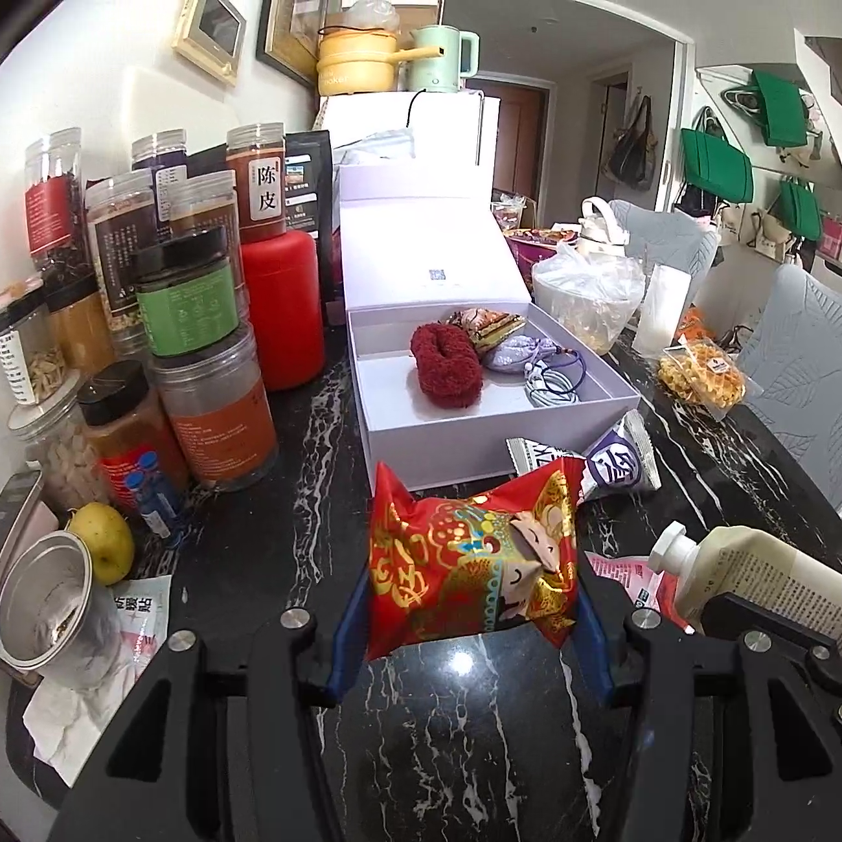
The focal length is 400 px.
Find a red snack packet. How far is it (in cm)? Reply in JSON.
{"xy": [484, 562], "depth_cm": 8.6}
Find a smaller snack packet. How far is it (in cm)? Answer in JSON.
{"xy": [620, 460], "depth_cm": 27.2}
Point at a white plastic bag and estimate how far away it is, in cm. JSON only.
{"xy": [591, 293], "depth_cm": 42.5}
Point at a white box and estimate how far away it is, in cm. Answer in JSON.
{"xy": [426, 252], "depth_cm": 46.0}
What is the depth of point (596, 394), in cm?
36.3
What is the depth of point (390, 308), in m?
0.417
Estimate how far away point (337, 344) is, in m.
0.465
